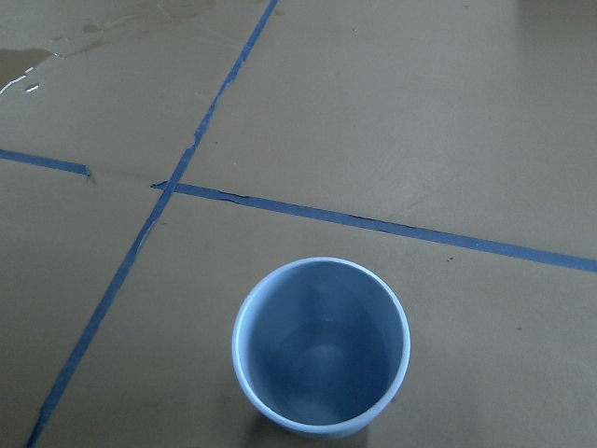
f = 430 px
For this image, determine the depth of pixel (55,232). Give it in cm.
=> I'd say 36.2 centimeters.
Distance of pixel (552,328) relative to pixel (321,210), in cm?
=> Around 18.3 centimeters, point to point.
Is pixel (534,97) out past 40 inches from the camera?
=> no
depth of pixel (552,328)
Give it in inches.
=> Maybe 11.3 inches.
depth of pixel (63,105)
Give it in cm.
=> 45.2 centimeters or so.
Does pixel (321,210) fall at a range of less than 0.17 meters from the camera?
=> no
